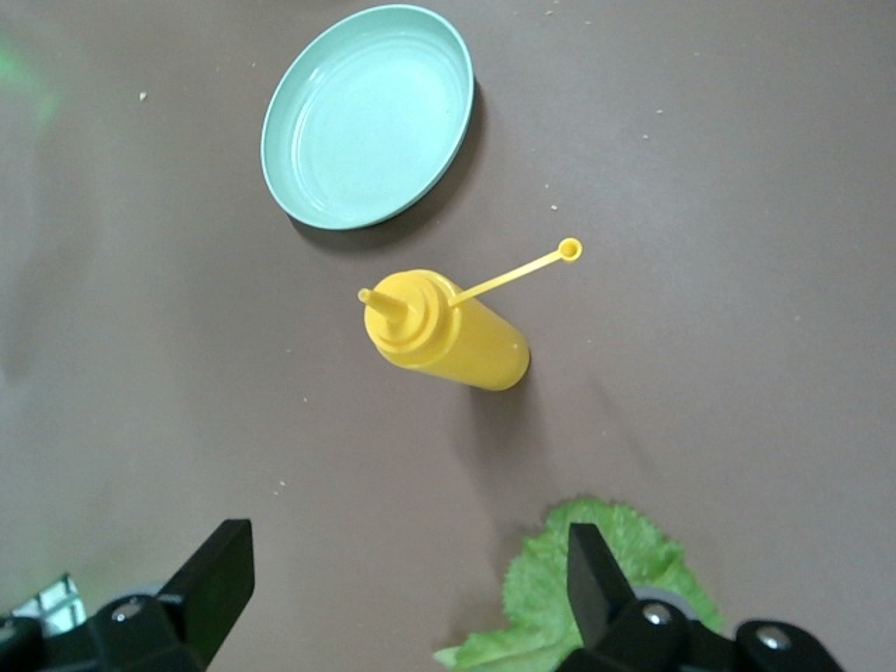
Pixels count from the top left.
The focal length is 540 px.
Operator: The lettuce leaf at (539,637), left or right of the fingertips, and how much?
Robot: Should be 6.4cm to the right.
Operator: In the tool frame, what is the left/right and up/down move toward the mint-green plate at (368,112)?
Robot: I'd say 5.7cm to the left and 21.7cm up.
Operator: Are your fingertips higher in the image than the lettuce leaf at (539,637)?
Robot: Yes.
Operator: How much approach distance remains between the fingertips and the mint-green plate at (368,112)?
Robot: 32.5cm along the approach axis.
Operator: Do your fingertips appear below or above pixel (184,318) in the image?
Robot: The fingertips appear below pixel (184,318) in the image.
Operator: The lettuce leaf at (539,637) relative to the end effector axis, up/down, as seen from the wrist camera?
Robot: About 13.3cm down.
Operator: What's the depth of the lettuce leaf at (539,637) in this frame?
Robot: Close to 31.6cm.
